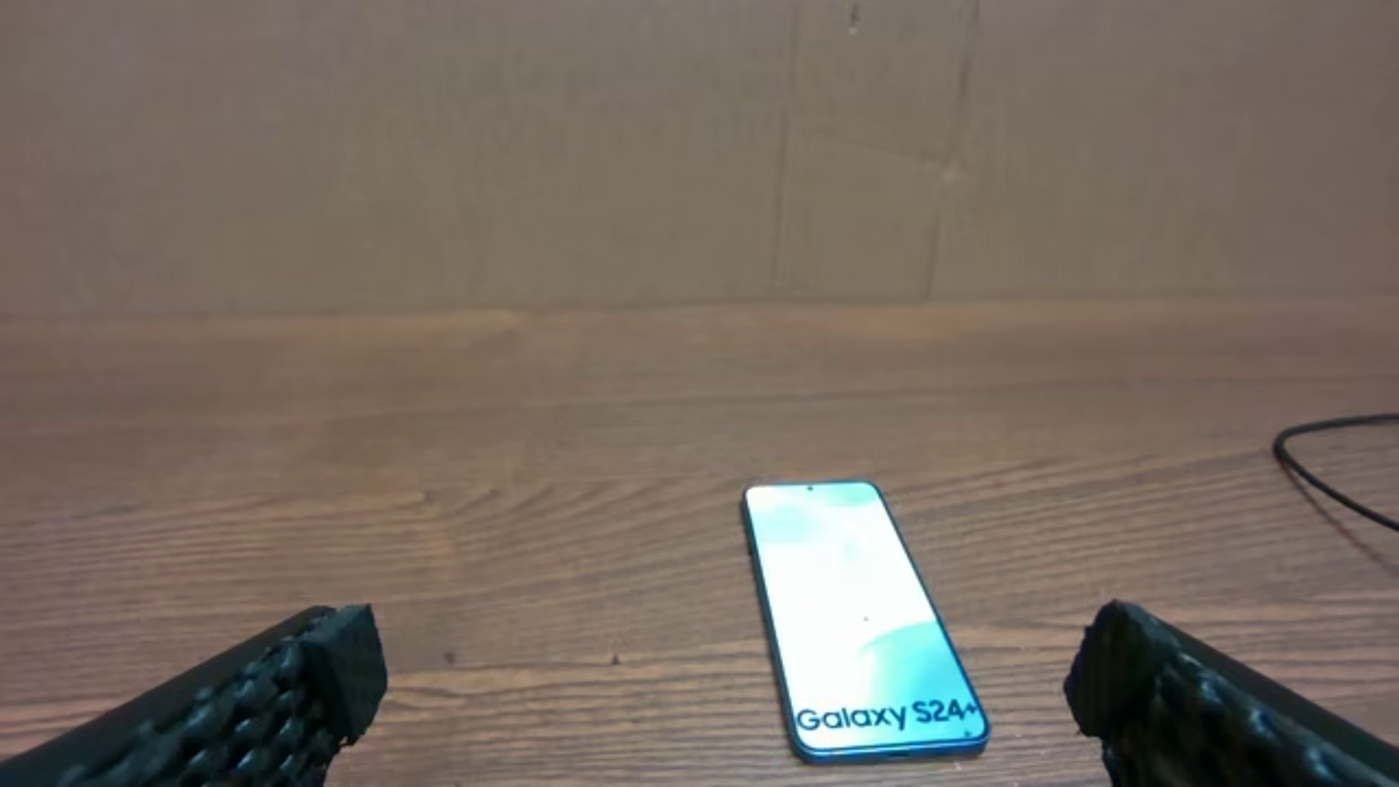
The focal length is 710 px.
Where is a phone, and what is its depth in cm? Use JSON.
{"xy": [882, 700], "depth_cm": 27.4}
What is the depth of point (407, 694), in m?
0.278
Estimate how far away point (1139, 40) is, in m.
0.571
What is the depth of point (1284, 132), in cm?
62.2
